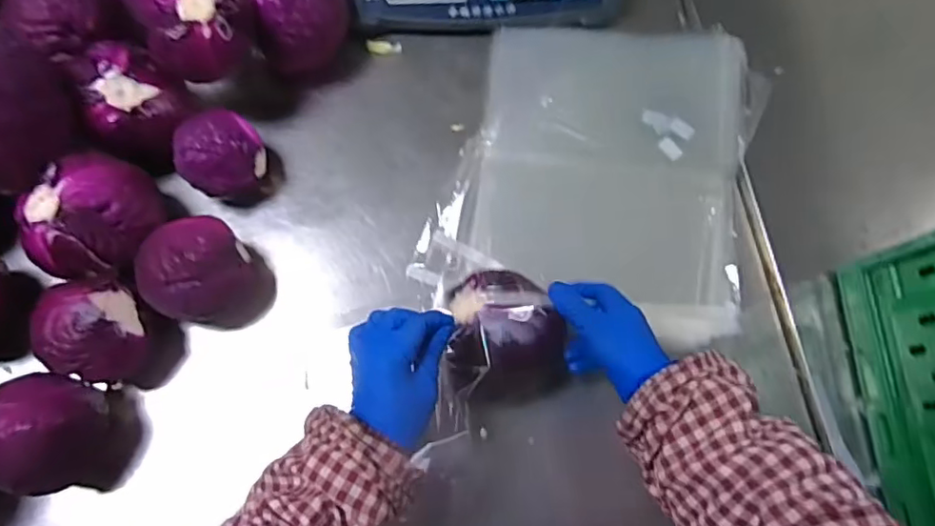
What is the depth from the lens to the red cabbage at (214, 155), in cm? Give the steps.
Opposite edges: (172, 155), (268, 155)
True size across the view ≈ 9.8 cm
Size in the image = 268 - 172 = 96 px
Focal length ≈ 580 px
Distance from the camera = focal length · true size / size in the image = 580 · 9.8 / 96 = 59.2 cm
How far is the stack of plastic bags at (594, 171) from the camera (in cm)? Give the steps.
Opposite edges: (669, 35), (669, 351)
True size across the view ≈ 33.8 cm
Size in the image = 351 - 35 = 316 px
Distance from the camera = focal length · true size / size in the image = 580 · 33.8 / 316 = 62.0 cm
